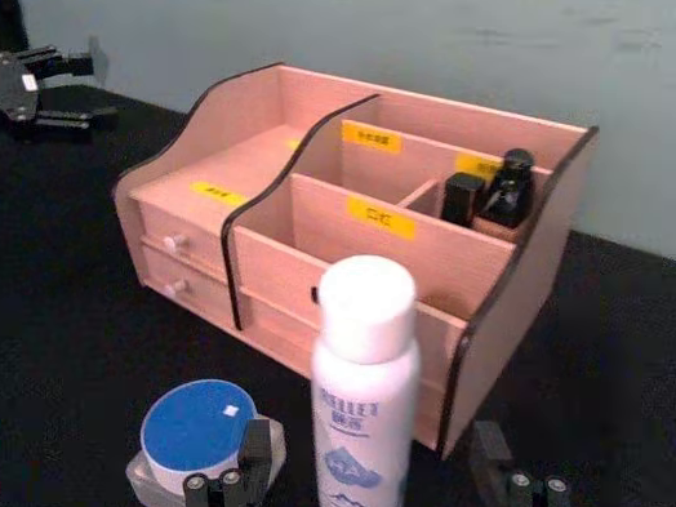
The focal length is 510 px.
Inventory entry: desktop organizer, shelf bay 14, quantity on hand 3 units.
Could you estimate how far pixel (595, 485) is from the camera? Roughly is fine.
The camera is 264 mm from pixel (595, 485).
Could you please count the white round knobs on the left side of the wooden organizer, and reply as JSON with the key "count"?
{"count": 2}
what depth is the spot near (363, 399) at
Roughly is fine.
Maybe 186 mm.
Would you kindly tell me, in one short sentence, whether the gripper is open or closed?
The gripper is open.
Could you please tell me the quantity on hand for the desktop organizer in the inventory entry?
3 units
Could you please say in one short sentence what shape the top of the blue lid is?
The top of the blue lid is round.
